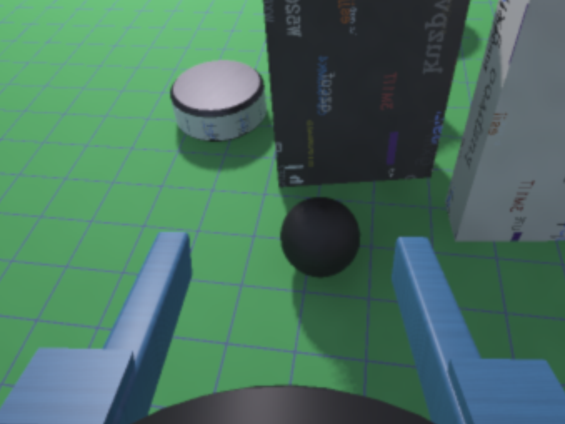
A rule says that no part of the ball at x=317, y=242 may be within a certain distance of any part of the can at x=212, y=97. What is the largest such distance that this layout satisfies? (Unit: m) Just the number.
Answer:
0.121
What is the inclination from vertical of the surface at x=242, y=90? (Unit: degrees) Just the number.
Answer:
89
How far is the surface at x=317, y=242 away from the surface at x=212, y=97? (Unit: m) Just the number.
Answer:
0.188
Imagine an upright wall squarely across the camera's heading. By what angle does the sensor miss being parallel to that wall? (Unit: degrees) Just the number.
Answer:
48
